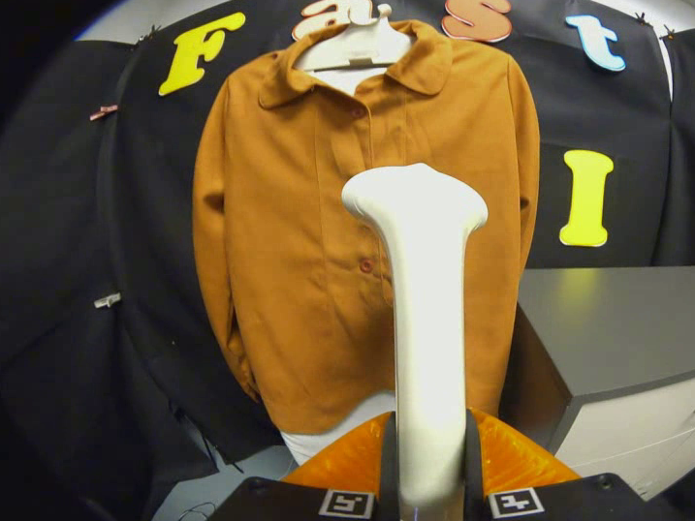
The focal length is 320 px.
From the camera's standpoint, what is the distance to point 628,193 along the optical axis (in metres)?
0.619

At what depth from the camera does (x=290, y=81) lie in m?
0.311

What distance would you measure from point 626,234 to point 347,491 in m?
1.013

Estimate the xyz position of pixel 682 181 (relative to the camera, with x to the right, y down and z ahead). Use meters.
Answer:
(0.970, -0.318, 0.518)

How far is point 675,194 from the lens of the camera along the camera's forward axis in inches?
21.71

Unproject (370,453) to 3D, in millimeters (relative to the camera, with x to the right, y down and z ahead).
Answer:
(3, 79, 95)

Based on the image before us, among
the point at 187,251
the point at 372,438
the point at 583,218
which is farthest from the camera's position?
the point at 187,251

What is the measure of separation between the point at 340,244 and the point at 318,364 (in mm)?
179

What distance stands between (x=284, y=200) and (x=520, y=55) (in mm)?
761

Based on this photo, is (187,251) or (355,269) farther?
(187,251)

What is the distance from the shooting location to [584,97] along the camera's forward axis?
567 millimetres

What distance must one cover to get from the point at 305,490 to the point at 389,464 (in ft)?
0.112

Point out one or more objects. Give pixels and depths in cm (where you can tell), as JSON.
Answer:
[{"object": "orange-brown jacket", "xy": [292, 248], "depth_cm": 37.2}, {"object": "white hanger", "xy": [355, 45]}, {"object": "white garment steamer", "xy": [426, 324], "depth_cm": 12.1}, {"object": "grey-topped cabinet", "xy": [649, 324], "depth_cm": 22.3}]

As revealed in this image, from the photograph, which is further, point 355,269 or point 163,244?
point 163,244

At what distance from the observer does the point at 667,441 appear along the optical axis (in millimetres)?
160

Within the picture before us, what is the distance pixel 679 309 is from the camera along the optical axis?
0.230 meters

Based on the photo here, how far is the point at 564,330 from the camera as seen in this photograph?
10.15 inches

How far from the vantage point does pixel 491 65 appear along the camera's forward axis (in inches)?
11.50
